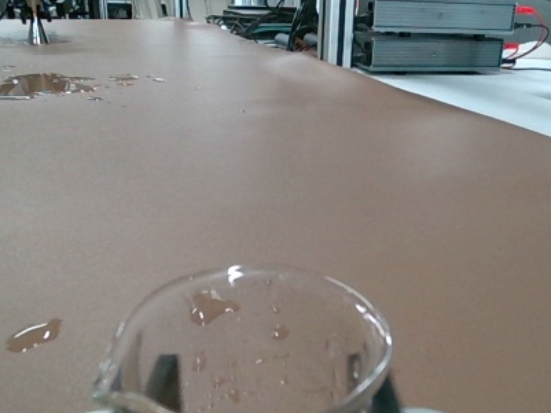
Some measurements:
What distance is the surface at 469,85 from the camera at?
78.0cm.

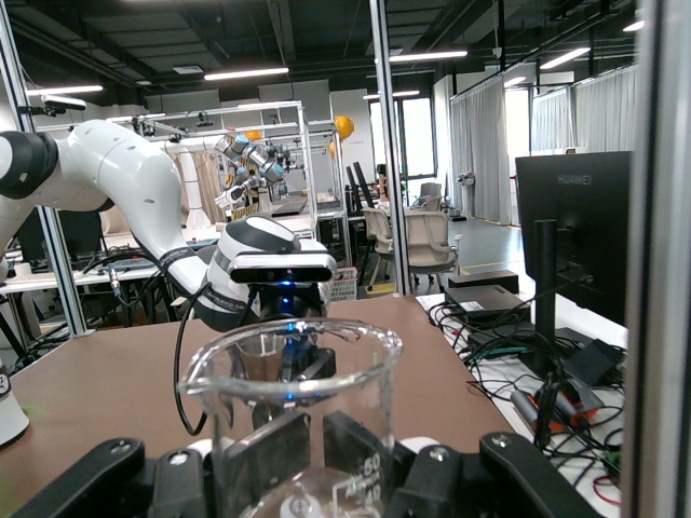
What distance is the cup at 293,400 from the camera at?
9.6cm.

